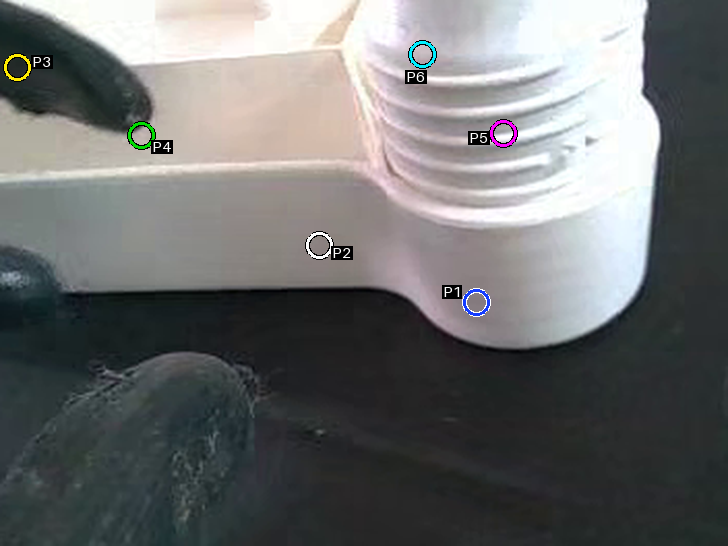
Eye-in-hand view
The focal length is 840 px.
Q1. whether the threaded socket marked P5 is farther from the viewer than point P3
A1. no

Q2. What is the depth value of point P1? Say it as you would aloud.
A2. one hundred eighty-four millimetres

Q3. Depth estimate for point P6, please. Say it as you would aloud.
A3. one hundred forty-six millimetres

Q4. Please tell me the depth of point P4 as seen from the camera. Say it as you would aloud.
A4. two hundred eight millimetres

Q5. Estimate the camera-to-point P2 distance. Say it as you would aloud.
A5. two hundred seven millimetres

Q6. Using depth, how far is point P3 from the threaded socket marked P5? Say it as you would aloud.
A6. one hundred twenty-six millimetres

